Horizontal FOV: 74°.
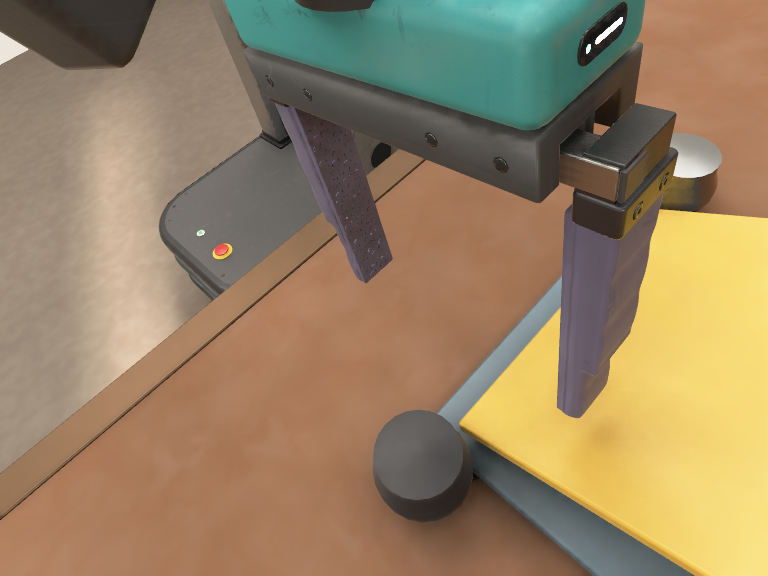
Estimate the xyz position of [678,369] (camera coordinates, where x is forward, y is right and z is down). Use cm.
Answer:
(24.3, 14.0, 3.9)

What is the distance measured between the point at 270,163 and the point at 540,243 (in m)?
1.12

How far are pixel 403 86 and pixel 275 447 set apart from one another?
9.60 inches

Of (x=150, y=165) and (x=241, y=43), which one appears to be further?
(x=150, y=165)

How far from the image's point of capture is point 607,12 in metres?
0.11

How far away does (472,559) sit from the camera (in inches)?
10.28

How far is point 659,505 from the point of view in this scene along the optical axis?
20.2cm

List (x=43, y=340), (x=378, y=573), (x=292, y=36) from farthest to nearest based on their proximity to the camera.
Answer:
(x=43, y=340), (x=378, y=573), (x=292, y=36)

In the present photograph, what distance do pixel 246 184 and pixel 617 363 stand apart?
120.9 cm

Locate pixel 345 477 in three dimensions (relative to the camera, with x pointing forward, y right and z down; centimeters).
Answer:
(29.6, -2.2, 11.0)

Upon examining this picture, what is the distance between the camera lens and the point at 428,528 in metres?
0.27

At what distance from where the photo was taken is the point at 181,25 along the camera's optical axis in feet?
8.42

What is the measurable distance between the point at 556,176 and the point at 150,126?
7.427ft

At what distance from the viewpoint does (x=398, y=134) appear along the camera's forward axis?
0.507 feet

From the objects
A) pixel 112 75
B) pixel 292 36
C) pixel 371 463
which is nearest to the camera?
pixel 292 36

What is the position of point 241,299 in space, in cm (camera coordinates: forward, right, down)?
(38.4, -10.7, 0.9)

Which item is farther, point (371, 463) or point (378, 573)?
point (371, 463)

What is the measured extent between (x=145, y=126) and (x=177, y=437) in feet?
6.81

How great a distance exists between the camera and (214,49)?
236.1 cm

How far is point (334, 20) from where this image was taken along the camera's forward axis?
13.9 centimetres

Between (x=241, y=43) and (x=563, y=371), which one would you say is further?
(x=241, y=43)

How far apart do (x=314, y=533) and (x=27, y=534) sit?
0.585ft

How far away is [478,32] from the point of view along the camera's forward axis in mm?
107
